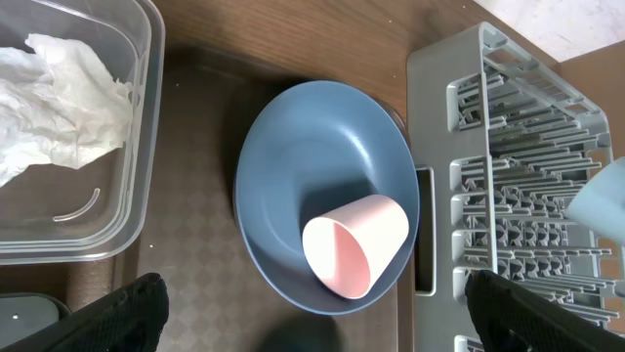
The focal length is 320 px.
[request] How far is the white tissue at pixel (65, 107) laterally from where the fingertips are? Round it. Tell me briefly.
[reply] From here, 5 in to the left.
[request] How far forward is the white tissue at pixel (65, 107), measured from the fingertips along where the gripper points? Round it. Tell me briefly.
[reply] Around 4 in forward.
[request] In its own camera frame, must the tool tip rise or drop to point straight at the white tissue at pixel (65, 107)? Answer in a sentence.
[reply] It has to go up to point at the white tissue at pixel (65, 107).
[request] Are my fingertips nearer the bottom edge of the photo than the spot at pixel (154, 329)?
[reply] No.
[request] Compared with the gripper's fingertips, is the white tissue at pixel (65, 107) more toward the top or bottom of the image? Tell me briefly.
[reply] The white tissue at pixel (65, 107) is nearer the top of the image than the gripper's fingertips.
